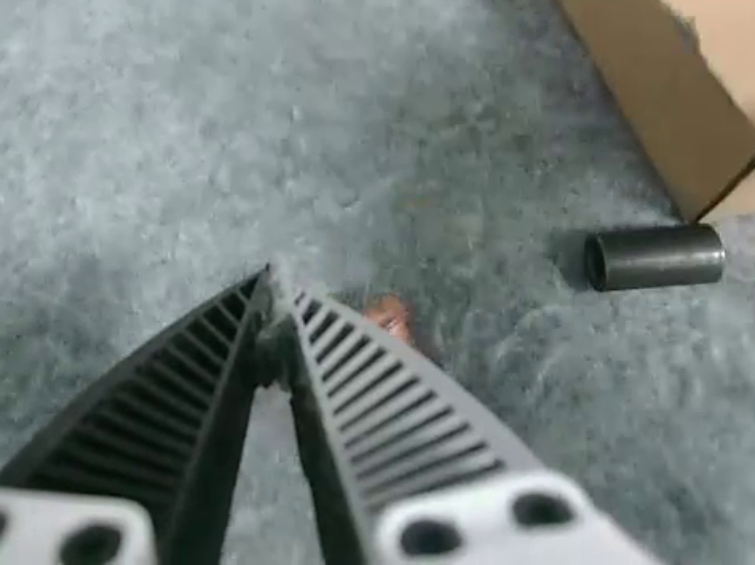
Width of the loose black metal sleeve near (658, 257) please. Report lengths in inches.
0.7 in
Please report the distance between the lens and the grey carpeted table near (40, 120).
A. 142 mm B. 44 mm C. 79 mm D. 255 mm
D
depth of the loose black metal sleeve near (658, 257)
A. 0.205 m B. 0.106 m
A
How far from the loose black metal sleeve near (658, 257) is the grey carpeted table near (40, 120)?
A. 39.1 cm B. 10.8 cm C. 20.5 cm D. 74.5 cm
C
